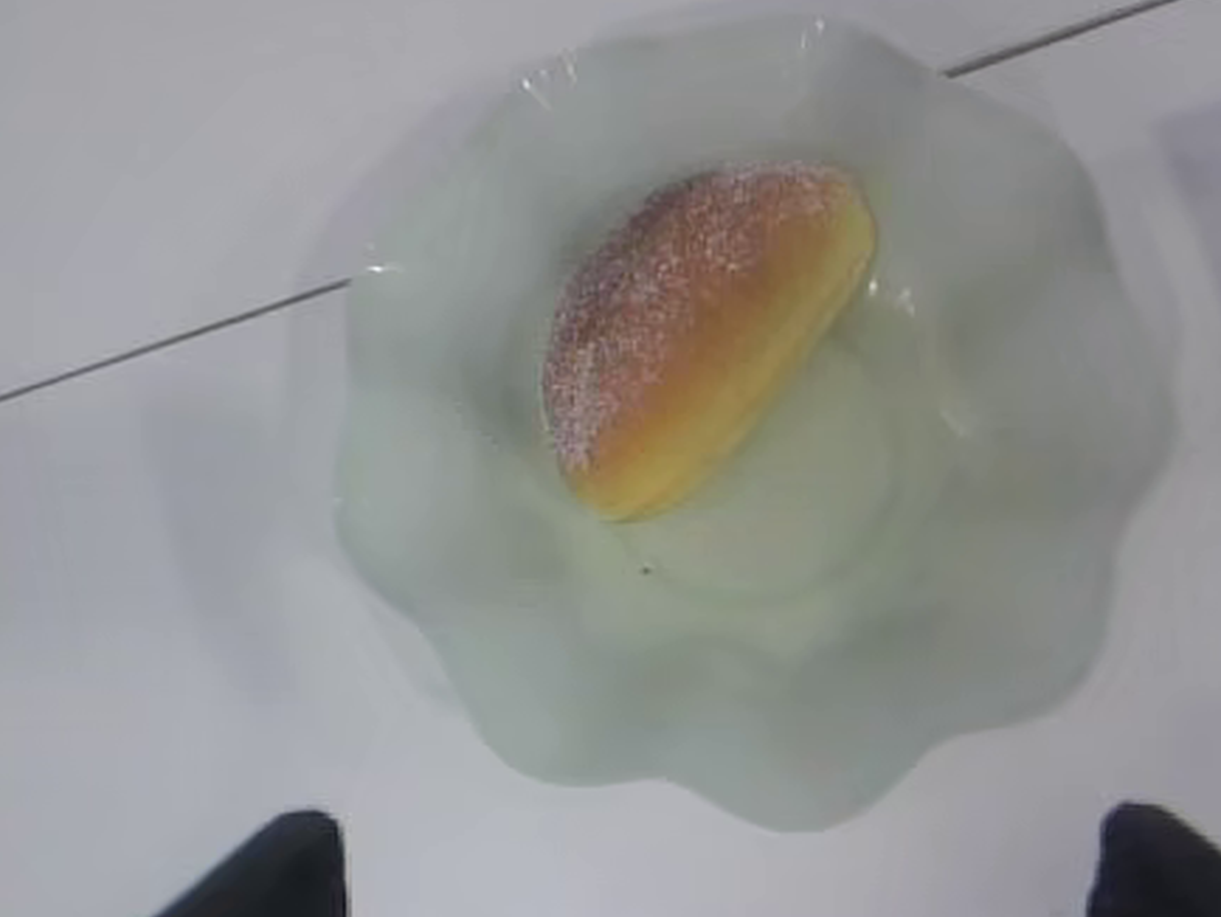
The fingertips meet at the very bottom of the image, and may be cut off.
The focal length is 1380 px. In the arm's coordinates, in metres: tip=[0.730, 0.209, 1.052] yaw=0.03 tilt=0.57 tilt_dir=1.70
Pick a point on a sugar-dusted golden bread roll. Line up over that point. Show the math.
Sugar-dusted golden bread roll: at (699, 308)
Spot straight below the gripper: (758, 851)
Gap right in the picture ~ -0.015 m
Gap up in the picture ~ 0.137 m
Picture right, in the arm's axes = (cos(yaw), sin(yaw)) = (cos(0.03), sin(0.03)) = (1.000, 0.030)
Picture up, in the arm's axes = (-sin(yaw), cos(yaw)) = (-0.030, 1.000)
Move = gap right * picture right + gap up * picture up = -0.015 * (1.000, 0.030) + 0.137 * (-0.030, 1.000) = (-0.019, 0.137) m
New position = tip + move = (0.730, 0.209) + (-0.019, 0.137) = (0.711, 0.346) m
Distance to move = sqrt((-0.019)**2 + 0.137**2) = 0.138 m
Lined up before moving (within 0.02 m)? 0.138 >= 0.02, so no
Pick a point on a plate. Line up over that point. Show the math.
Plate: at (887, 586)
Spot straight below the gripper: (758, 851)
Gap right in the picture ~ 0.037 m
Gap up in the picture ~ 0.076 m
Picture right, in the arm's axes = (cos(yaw), sin(yaw)) = (cos(0.03), sin(0.03)) = (1.000, 0.030)
Picture up, in the arm's axes = (-sin(yaw), cos(yaw)) = (-0.030, 1.000)
Move = gap right * picture right + gap up * picture up = 0.037 * (1.000, 0.030) + 0.076 * (-0.030, 1.000) = (0.035, 0.077) m
New position = tip + move = (0.730, 0.209) + (0.035, 0.077) = (0.765, 0.286) m
Distance to move = sqrt(0.035**2 + 0.077**2) = 0.085 m
Lined up before moving (within 0.02 m)? 0.085 >= 0.02, so no
